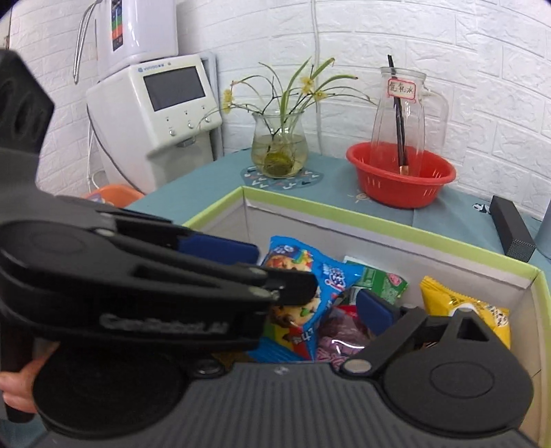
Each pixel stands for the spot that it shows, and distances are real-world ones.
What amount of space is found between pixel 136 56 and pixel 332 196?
22.40 inches

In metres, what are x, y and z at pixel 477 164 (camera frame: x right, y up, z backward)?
(0.373, 0.126, -0.381)

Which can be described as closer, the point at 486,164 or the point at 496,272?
the point at 496,272

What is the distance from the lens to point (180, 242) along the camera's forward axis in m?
0.141

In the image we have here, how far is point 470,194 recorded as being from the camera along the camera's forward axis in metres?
0.410

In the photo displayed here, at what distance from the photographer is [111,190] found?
65.3cm

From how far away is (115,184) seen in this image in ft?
2.380

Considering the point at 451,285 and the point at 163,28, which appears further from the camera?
the point at 163,28

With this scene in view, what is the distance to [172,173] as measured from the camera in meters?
0.630

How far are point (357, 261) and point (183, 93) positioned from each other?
0.582 meters

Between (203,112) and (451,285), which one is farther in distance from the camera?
(203,112)

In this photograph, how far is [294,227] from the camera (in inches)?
9.11

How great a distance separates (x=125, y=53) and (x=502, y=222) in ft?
2.812

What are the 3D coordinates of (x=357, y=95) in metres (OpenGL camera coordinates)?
(0.147, 0.271, -0.454)

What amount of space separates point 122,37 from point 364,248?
710 mm

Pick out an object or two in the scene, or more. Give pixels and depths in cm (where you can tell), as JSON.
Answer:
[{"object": "purple packet", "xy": [340, 331]}, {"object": "red basket", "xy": [399, 182], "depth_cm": 32.9}, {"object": "blue cookie packet", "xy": [330, 275]}, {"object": "green-rimmed cardboard box", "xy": [376, 225], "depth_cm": 18.7}, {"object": "white dispenser", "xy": [155, 110], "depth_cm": 48.6}, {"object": "yellow packet", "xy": [461, 303]}]

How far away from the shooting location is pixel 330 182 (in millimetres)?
453

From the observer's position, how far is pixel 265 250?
10.44 inches
